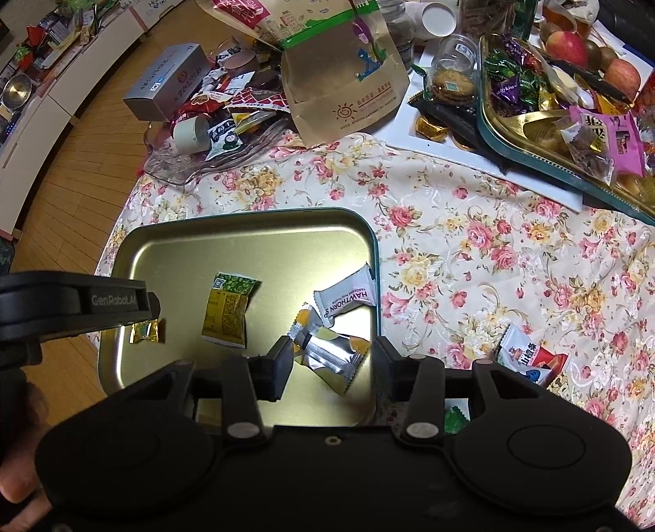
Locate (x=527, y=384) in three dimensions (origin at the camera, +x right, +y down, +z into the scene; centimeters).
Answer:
(5.4, 3.2, 6.9)

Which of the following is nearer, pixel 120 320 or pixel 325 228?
pixel 120 320

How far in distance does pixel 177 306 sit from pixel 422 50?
1.505ft

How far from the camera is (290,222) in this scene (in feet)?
0.98

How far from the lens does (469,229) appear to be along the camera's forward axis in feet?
0.90

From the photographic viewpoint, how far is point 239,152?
1.005 ft

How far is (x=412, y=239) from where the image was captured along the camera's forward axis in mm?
280

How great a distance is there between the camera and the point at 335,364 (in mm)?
244

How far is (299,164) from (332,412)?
0.24 m

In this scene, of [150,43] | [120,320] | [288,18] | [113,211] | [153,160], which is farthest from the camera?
[150,43]

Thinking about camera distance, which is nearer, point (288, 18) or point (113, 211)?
point (288, 18)

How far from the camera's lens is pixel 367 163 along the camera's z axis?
0.923 feet

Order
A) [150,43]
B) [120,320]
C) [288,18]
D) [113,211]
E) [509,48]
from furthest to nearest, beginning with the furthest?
1. [150,43]
2. [113,211]
3. [509,48]
4. [288,18]
5. [120,320]

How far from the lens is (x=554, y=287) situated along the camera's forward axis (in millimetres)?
241

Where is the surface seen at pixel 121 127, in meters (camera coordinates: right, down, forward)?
(-0.877, -0.581, 0.927)

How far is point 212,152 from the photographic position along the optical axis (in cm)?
32.3

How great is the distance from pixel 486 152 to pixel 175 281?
0.36 meters

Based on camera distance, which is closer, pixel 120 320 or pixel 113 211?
pixel 120 320

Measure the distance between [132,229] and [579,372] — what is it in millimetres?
537

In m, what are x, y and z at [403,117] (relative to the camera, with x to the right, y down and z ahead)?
(0.076, -0.169, 0.305)

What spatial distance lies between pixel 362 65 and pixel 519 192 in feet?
0.68

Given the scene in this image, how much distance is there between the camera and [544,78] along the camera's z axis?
0.23 meters

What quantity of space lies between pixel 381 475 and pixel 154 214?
0.39 m
